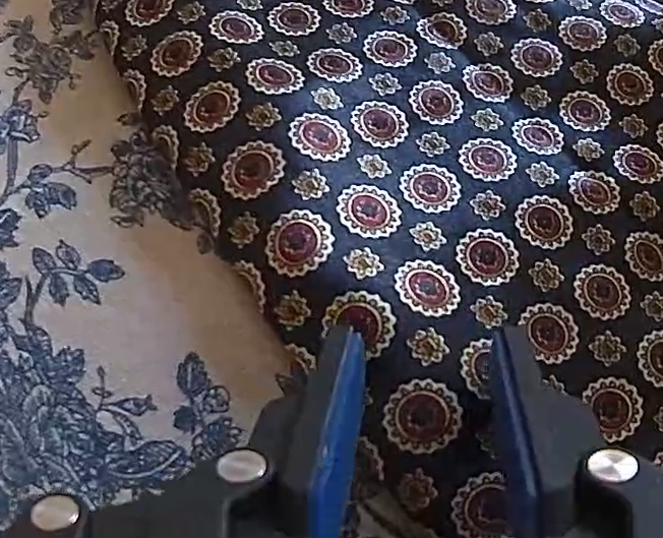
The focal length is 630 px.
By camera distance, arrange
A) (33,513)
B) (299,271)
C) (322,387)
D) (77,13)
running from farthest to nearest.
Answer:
(77,13), (299,271), (322,387), (33,513)

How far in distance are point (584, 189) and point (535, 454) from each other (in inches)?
3.90

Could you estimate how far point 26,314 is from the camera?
0.148 meters

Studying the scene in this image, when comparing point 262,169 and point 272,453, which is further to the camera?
point 262,169

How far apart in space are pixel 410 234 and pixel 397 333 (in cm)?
2.6

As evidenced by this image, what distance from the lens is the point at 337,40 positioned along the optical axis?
7.02 inches

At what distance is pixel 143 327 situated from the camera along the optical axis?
5.82 inches

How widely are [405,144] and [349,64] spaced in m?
0.032

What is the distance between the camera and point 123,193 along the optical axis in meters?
0.167

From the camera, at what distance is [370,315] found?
137mm

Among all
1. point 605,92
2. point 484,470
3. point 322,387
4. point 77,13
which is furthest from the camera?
point 77,13

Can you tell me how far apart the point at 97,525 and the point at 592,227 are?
0.442 ft

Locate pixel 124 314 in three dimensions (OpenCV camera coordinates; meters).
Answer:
(-0.051, 0.012, 0.149)

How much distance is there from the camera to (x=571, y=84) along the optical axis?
17.5 centimetres

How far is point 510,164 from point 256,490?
0.117 m

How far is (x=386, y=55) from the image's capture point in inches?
6.99

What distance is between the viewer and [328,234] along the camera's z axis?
146 mm

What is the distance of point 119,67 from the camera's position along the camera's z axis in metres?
0.185

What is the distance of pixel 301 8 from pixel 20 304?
0.395ft

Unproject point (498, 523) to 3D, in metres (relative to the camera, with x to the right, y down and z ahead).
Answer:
(0.032, 0.052, 0.116)

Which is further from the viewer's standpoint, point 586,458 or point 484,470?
point 484,470

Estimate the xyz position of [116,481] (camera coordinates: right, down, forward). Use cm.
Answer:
(-4.9, 4.8, 12.9)

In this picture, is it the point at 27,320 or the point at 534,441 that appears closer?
the point at 534,441
